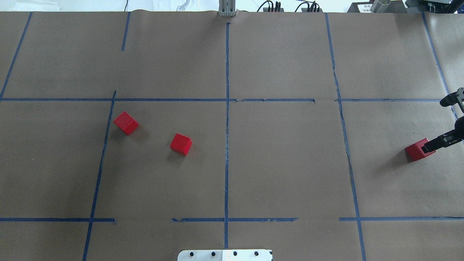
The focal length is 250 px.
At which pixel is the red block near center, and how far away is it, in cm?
(181, 144), 78.6 cm
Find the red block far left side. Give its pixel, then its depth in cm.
(128, 125), 81.6 cm
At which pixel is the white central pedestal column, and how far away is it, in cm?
(194, 255), 70.9 cm
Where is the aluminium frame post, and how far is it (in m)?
(226, 8), 0.993 m
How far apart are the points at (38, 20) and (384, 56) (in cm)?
137.4
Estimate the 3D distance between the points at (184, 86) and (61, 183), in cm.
49.7
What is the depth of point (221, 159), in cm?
82.2
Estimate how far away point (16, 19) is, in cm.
102.0
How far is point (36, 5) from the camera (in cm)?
116.4
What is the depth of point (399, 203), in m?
0.78
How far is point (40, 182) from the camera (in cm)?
79.0
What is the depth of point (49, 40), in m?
0.98
